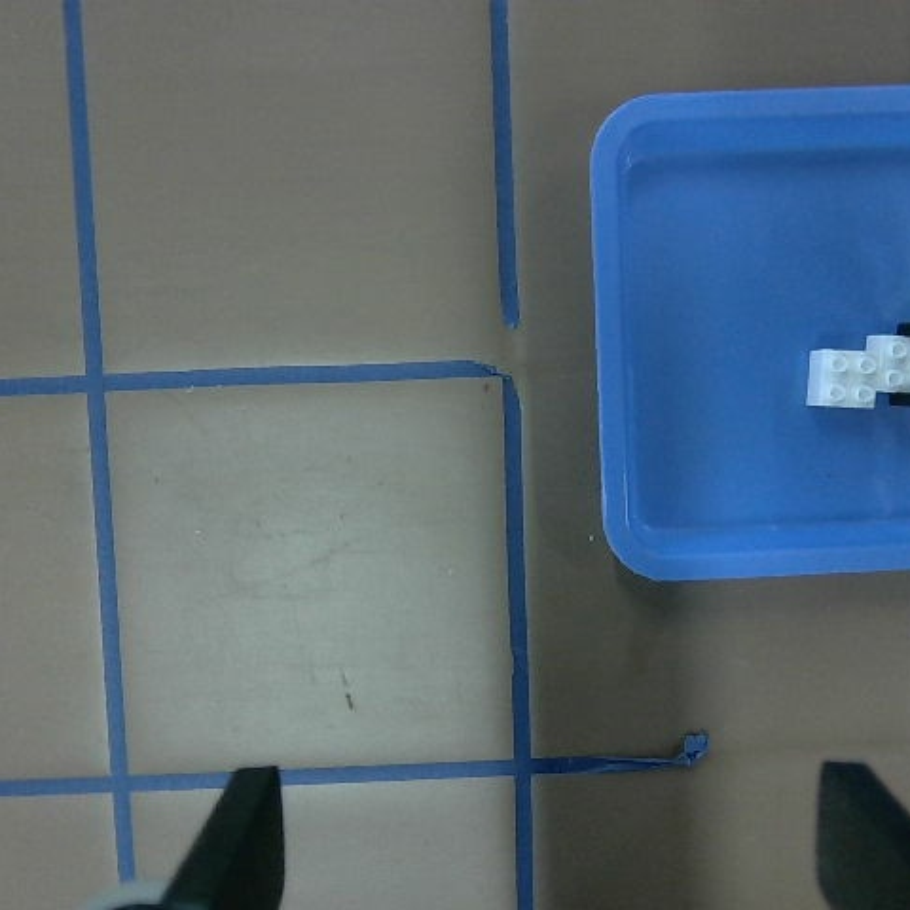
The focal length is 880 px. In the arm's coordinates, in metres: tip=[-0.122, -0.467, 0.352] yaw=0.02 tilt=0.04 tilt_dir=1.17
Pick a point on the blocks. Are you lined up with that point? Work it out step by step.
Blocks: at (871, 372)
Going straight down, the gripper lands at: (497, 515)
Error right in the image ≈ 0.212 m
Error up in the image ≈ 0.081 m
Image right, in the arm's axes = (cos(yaw), sin(yaw)) = (cos(0.02), sin(0.02)) = (1.000, 0.020)
Image up, in the arm's axes = (-sin(yaw), cos(yaw)) = (-0.020, 1.000)
Move = error right × image right + error up × image up = 0.212 × (1.000, 0.020) + 0.081 × (-0.020, 1.000) = (0.210, 0.085) m
Goal = tip + move = (-0.122, -0.467) + (0.210, 0.085) = (0.088, -0.382) m
Distance to move = √(0.210² + 0.085²) = 0.227 m
Lined up (within 0.02 m)? 0.227 ≥ 0.02, so no
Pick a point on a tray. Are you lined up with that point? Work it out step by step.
Tray: at (636, 380)
Going straight down, the gripper lands at: (497, 515)
Error right in the image ≈ 0.083 m
Error up in the image ≈ 0.078 m
Image right, in the arm's axes = (cos(yaw), sin(yaw)) = (cos(0.02), sin(0.02)) = (1.000, 0.020)
Image up, in the arm's axes = (-sin(yaw), cos(yaw)) = (-0.020, 1.000)
Move = error right × image right + error up × image up = 0.083 × (1.000, 0.020) + 0.078 × (-0.020, 1.000) = (0.081, 0.080) m
Goal = tip + move = (-0.122, -0.467) + (0.081, 0.080) = (-0.041, -0.387) m
Distance to move = √(0.081² + 0.080²) = 0.114 m
Lined up (within 0.02 m)? 0.114 ≥ 0.02, so no
